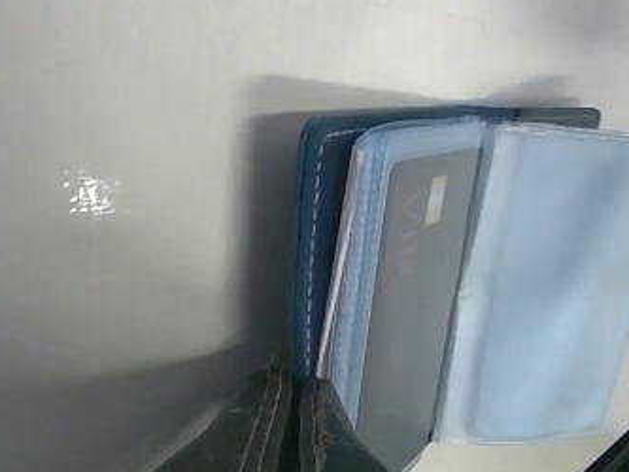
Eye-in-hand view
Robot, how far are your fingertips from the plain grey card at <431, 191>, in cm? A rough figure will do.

Roughly 6cm.

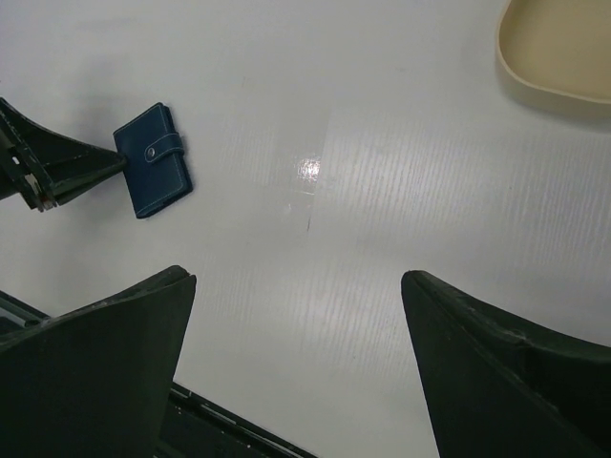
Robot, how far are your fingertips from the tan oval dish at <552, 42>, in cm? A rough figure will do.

Roughly 25cm.

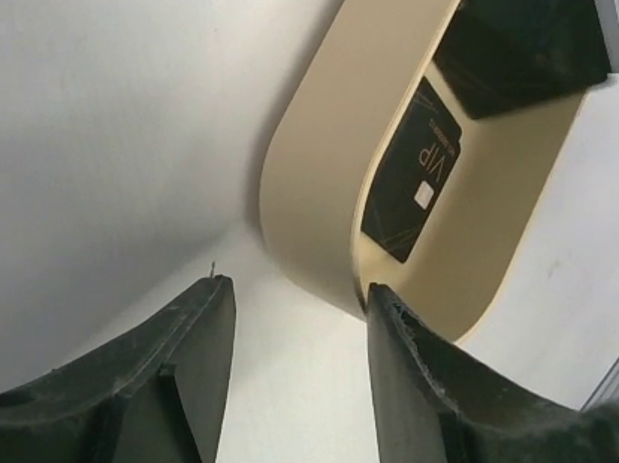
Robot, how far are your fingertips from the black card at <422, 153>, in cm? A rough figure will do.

Roughly 10cm.

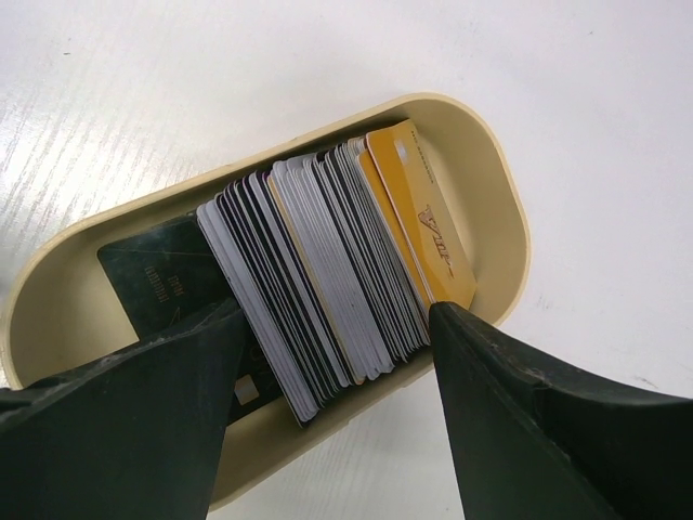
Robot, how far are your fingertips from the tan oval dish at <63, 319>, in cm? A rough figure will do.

Roughly 10cm.

